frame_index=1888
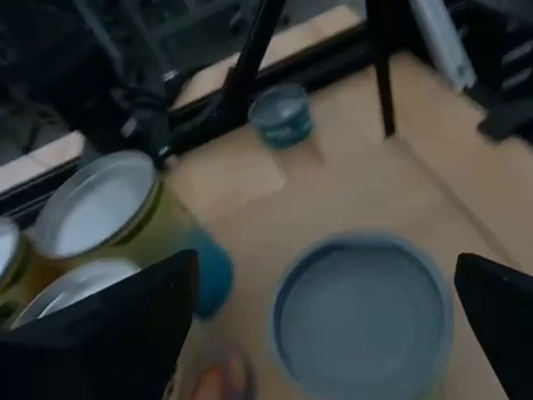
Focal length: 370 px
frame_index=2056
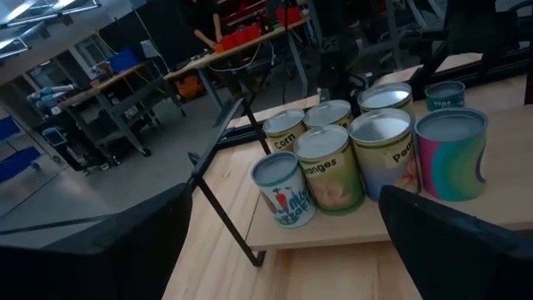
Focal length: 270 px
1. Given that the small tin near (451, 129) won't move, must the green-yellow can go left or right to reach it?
right
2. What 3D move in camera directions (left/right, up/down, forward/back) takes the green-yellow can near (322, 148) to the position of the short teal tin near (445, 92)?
right 27 centimeters, up 11 centimeters, forward 19 centimeters
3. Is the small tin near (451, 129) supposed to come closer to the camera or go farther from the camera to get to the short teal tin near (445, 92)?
farther
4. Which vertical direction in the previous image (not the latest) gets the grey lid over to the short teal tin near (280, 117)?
up
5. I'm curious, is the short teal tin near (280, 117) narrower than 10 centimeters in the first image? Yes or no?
yes
